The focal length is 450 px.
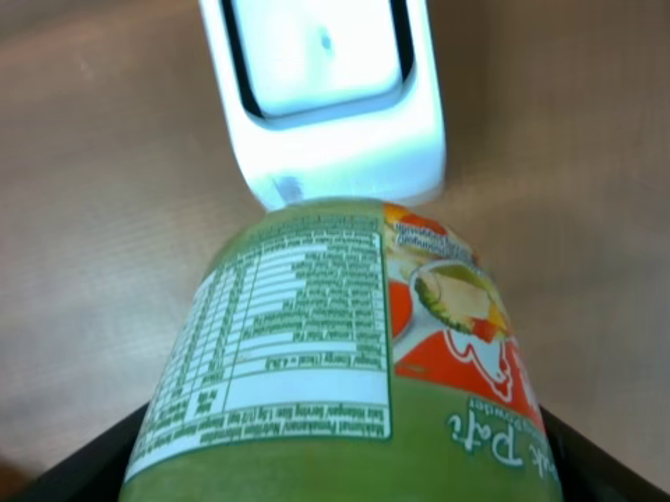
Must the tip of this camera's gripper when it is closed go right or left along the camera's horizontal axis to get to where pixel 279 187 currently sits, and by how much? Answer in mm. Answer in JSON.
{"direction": "left", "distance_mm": 27}

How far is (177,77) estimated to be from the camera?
10.81 inches

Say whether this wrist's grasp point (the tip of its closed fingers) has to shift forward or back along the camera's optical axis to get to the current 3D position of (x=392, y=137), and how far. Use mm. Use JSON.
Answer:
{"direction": "forward", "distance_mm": 91}

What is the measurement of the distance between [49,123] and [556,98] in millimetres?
300

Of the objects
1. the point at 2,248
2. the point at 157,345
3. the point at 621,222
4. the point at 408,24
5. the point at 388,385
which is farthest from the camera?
the point at 2,248

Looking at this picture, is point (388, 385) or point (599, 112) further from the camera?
point (599, 112)

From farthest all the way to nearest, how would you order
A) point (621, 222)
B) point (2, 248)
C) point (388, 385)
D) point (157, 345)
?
point (2, 248) → point (157, 345) → point (621, 222) → point (388, 385)

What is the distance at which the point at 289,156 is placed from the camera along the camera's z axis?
0.19 meters

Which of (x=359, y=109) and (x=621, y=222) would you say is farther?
(x=621, y=222)

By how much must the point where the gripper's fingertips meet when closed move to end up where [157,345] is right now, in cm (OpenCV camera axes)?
(-10.0, 1.8, 15.8)

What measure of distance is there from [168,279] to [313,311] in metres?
0.21

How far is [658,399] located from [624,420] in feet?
0.06

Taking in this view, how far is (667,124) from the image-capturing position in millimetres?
227

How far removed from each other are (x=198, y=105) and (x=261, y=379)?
0.24 metres

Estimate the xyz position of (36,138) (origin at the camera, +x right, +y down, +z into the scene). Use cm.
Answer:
(-18.6, -7.0, 28.4)

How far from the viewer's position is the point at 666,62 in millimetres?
231

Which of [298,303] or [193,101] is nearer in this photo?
[298,303]

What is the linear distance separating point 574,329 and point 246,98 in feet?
0.62

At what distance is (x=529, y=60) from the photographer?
243 mm

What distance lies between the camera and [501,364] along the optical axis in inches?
2.72

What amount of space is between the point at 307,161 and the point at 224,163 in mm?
88

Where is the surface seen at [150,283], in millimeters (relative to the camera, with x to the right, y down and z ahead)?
(-105, 19, 259)

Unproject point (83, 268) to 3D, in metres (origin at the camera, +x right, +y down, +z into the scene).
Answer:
(-0.147, 0.010, 0.267)

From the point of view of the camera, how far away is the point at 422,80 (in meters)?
0.18

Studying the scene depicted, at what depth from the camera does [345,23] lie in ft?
0.59

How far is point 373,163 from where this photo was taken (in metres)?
0.20

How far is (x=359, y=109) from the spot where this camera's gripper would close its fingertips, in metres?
0.13
